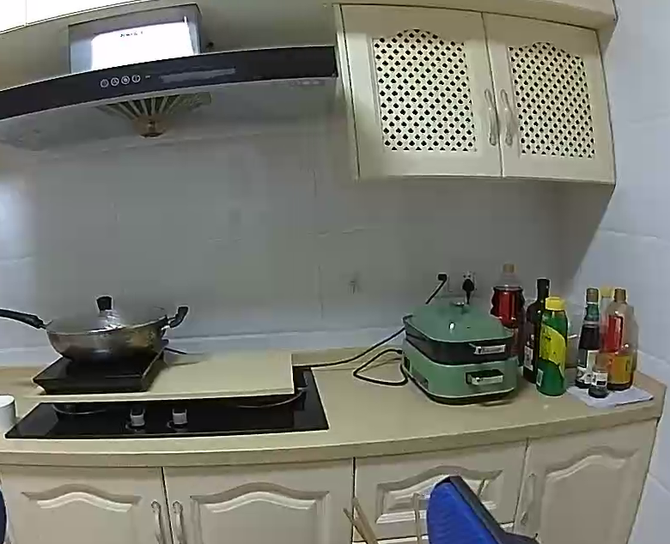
Q: how far away is the lidded steel wok seen at [113, 332] from the camera in this shot
Use millimetres.
A: 1136 mm
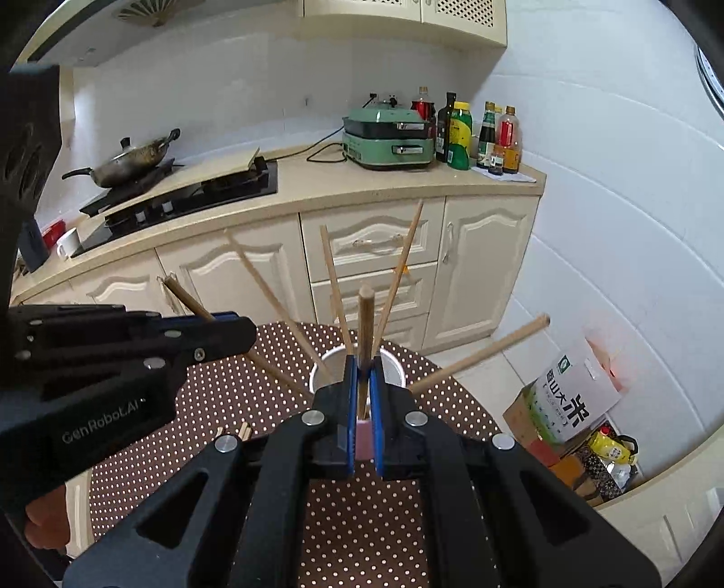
Q: how far away is the rice bag seen at [575, 398] from the camera in this shot
Use millimetres.
A: 580 mm
